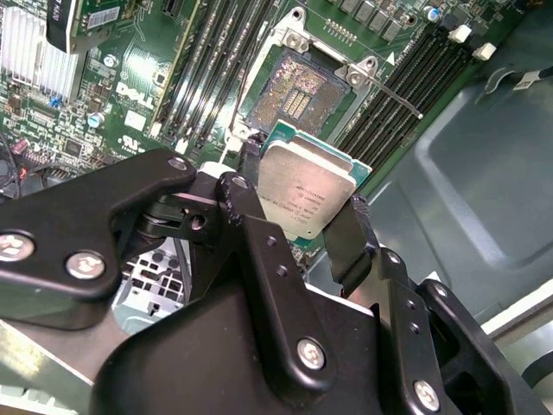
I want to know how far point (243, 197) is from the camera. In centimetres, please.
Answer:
It's 10.5 cm away.
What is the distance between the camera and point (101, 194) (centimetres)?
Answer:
7.8 cm from the camera.
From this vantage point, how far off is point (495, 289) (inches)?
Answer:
Roughly 5.8 in.
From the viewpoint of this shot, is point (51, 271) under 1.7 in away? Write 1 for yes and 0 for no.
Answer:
0
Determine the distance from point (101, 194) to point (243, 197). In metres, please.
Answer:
It comes to 0.040 m.
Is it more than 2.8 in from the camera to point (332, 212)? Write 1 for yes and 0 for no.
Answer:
1
